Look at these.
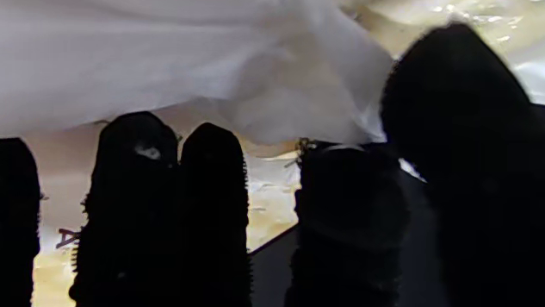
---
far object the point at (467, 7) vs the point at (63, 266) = point at (63, 266)
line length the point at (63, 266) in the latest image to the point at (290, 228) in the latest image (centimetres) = 11.0
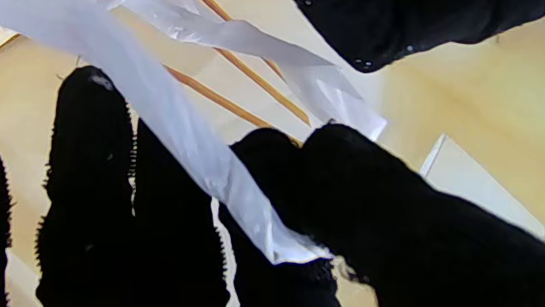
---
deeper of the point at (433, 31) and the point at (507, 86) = point at (507, 86)
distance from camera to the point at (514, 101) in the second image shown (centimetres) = 59.1
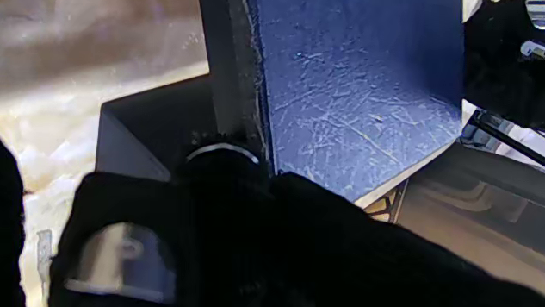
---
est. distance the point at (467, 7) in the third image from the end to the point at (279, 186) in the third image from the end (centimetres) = 9.9
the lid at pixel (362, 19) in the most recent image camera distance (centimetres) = 16.0
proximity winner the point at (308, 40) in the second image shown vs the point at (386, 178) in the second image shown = point at (386, 178) in the second image shown
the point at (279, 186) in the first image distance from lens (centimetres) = 19.5
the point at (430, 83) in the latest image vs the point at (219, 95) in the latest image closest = point at (219, 95) in the latest image
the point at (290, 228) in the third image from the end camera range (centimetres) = 23.4
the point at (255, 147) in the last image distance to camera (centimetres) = 13.7
